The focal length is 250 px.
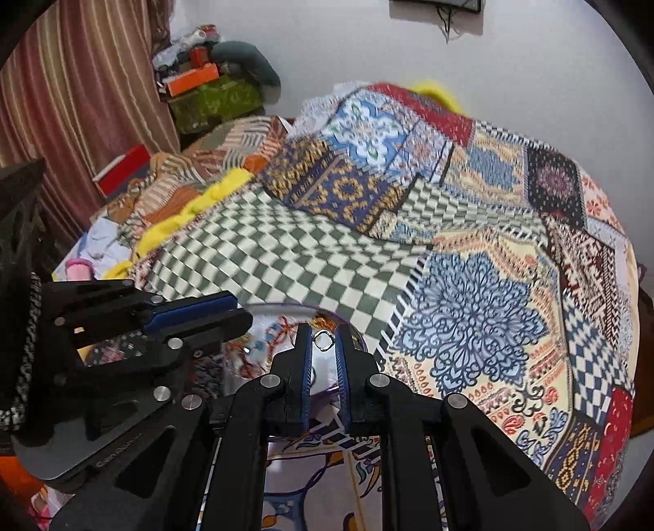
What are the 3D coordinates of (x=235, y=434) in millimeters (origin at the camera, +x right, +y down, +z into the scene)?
(-22, 44, 55)

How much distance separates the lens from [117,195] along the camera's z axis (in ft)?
2.344

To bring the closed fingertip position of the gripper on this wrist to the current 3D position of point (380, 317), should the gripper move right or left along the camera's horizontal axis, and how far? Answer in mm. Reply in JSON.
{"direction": "right", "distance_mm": 46}

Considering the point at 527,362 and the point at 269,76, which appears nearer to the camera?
the point at 527,362

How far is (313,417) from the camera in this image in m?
0.155

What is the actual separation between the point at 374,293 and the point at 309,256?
73mm

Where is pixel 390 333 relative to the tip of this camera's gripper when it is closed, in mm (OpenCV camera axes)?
(53, 11, 50)

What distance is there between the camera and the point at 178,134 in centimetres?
131.4

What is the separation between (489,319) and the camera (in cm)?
16.6

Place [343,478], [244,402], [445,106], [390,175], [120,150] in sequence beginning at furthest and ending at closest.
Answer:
[120,150] → [445,106] → [390,175] → [343,478] → [244,402]

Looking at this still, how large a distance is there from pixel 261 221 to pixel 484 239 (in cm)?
23.7

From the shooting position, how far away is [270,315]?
0.599 ft

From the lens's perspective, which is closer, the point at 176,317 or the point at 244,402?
the point at 244,402

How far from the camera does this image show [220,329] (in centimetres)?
12.0

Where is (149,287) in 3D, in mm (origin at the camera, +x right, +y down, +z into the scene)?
(-199, 21, 250)

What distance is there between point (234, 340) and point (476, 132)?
0.608m

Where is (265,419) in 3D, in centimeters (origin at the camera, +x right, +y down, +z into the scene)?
(-1.6, 4.5, 6.5)

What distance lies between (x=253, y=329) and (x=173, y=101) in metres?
1.583

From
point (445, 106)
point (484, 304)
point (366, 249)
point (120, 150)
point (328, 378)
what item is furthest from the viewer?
point (120, 150)

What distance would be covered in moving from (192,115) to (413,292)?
1.547m

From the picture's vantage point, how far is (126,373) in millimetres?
73

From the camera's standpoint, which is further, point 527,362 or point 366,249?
point 366,249

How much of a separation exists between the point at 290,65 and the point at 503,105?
112.8cm

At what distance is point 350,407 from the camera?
0.070 meters

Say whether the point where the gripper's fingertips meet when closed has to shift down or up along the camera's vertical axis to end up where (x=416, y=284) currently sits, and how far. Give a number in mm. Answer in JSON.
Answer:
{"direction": "up", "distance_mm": 25}

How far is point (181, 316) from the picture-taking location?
0.118 m

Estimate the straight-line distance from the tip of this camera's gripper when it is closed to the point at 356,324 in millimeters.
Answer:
68
